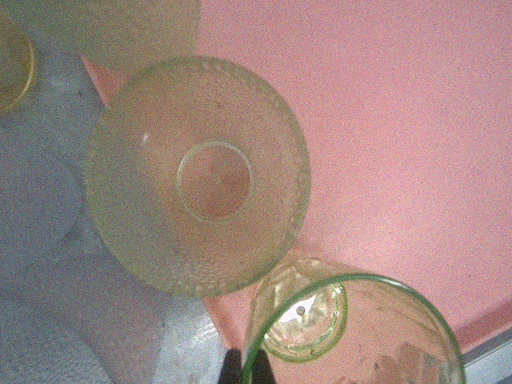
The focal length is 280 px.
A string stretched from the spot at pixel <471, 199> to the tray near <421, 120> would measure 6 cm.
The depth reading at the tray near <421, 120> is 18 cm.
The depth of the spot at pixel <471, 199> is 18 cm.
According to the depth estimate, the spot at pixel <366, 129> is 18 cm from the camera.
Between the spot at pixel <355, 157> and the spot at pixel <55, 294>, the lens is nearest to the spot at pixel <55, 294>.
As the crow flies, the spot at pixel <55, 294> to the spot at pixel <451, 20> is 24 cm.
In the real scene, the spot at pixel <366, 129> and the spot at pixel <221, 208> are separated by 10 cm, point to point.
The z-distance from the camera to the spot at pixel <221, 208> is 17 cm.
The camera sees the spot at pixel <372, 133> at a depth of 18 cm.
